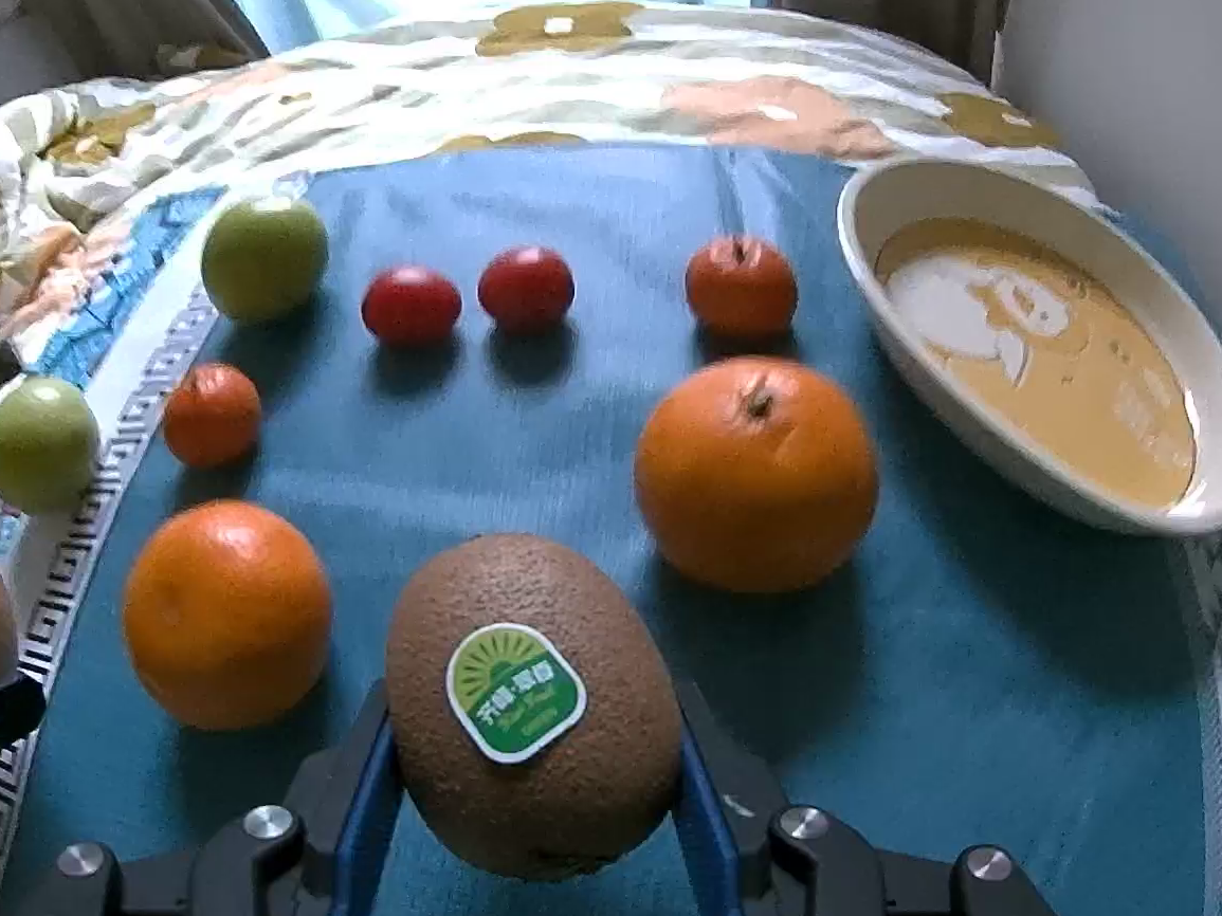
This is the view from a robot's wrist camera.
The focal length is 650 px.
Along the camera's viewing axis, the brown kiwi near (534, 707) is 9.2 cm out.
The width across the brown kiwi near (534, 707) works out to 4.5 cm.
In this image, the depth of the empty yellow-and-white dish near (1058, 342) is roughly 19.0 cm.
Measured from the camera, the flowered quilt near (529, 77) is 75.1 cm away.
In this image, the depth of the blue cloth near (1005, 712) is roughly 13.6 cm.
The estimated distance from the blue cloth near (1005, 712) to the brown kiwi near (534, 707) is 13.7 cm.
